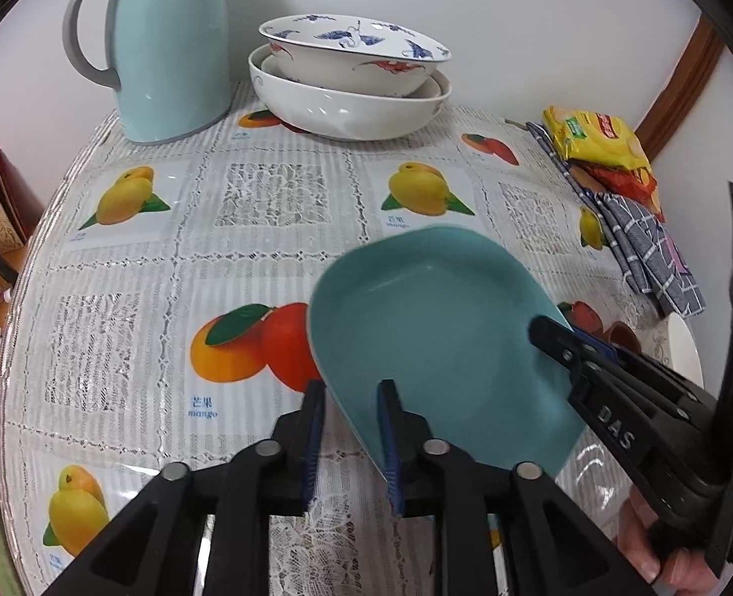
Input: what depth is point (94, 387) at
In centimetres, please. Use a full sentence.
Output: The camera sees point (94, 387) at a depth of 12.3 centimetres.
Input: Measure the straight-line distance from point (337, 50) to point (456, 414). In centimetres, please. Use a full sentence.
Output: The Euclidean distance from point (337, 50) to point (456, 414) measures 25.1 centimetres.
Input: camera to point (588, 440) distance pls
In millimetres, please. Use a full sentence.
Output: Point (588, 440) is at a depth of 178 millimetres.
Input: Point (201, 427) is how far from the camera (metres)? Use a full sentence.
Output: In this image, the depth of point (201, 427) is roughly 0.134 metres.
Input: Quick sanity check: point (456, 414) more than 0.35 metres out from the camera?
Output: Nope.
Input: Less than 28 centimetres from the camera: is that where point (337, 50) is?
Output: Yep.
